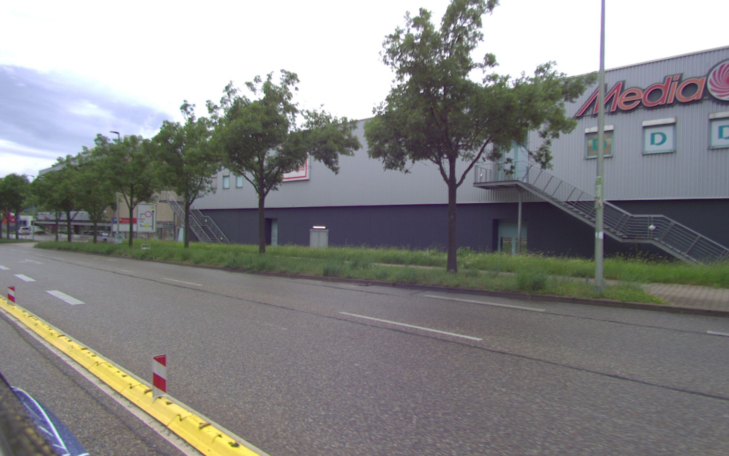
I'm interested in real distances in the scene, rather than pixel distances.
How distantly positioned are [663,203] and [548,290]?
575 inches

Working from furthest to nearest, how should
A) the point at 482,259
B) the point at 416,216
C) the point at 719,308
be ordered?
the point at 416,216
the point at 482,259
the point at 719,308

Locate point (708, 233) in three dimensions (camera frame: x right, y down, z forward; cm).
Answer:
(1647, 25, 1906)

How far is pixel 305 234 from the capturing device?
37.1 meters

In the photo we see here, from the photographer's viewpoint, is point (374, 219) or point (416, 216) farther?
point (374, 219)

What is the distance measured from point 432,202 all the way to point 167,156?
17203mm

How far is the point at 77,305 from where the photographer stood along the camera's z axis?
833cm

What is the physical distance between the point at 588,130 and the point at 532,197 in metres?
4.60

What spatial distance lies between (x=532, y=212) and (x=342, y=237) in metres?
15.8

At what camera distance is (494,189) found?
25078mm

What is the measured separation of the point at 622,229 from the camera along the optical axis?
2094cm

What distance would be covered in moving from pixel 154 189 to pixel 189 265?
40.0ft

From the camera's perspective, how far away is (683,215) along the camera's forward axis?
772 inches

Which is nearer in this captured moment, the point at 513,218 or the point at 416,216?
the point at 513,218

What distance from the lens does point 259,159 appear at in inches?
729

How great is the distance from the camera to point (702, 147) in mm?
18995

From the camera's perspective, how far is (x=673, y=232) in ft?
58.3

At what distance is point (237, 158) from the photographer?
56.0ft

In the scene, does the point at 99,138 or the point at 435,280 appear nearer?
the point at 435,280

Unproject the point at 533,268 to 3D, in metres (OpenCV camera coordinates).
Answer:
(5.22, 1.23, 12.27)

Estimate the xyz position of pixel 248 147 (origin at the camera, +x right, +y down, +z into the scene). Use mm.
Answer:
(-4823, -3256, 16411)

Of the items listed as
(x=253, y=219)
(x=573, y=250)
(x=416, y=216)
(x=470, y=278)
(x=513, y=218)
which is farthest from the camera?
(x=253, y=219)

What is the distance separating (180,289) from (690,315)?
12.2m
